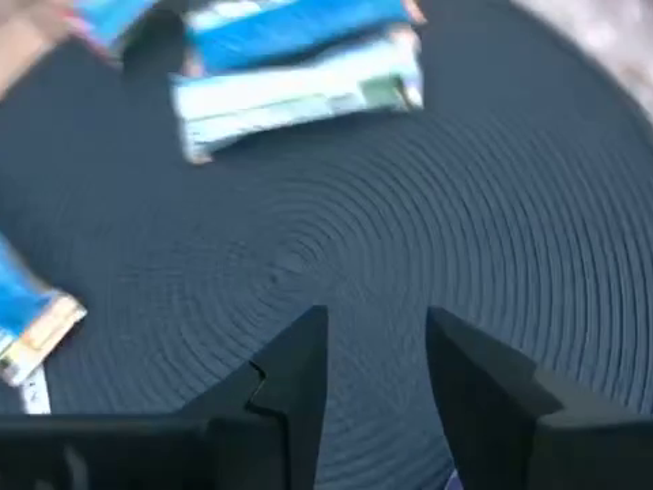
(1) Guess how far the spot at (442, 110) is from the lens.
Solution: about 220 mm
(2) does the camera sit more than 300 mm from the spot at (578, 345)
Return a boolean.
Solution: false
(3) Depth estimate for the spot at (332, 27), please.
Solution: about 224 mm
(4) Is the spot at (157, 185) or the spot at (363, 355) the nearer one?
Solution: the spot at (363, 355)
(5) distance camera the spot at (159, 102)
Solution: about 234 mm
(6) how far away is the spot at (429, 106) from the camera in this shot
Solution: about 221 mm
